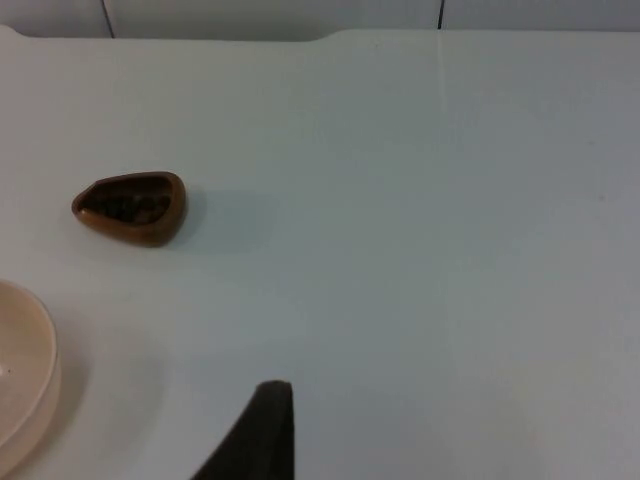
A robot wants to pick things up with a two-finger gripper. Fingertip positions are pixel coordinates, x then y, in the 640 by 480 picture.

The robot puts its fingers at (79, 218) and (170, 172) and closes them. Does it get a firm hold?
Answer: No

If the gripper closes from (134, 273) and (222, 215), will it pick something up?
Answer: No

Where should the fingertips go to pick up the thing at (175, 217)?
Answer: [[102, 247], [195, 198]]

